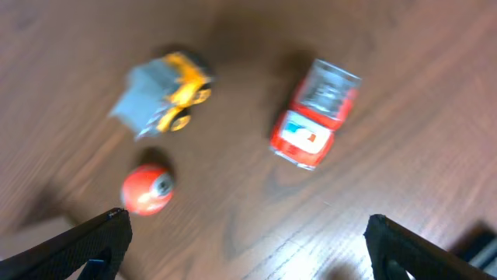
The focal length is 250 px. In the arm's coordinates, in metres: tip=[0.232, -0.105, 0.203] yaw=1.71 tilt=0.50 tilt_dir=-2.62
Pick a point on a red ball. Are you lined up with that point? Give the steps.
Red ball: at (147, 186)
Where the gripper would land: (283, 173)
Error right in the picture ≈ -0.149 m
Error up in the picture ≈ -0.012 m
Picture right, in the arm's axes = (cos(yaw), sin(yaw)) = (cos(1.71), sin(1.71)) = (-0.139, 0.990)
Picture up, in the arm's axes = (-sin(yaw), cos(yaw)) = (-0.990, -0.139)
Move = error right · picture right + error up · picture up = -0.149 · (-0.139, 0.990) + (-0.012) · (-0.990, -0.139) = (0.033, -0.146) m
New position = tip + move = (0.232, -0.105) + (0.033, -0.146) = (0.265, -0.251) m
Distance to move = √(0.033² + (-0.146)²) = 0.150 m
Lined up (within 0.02 m)? 0.150 ≥ 0.02, so no
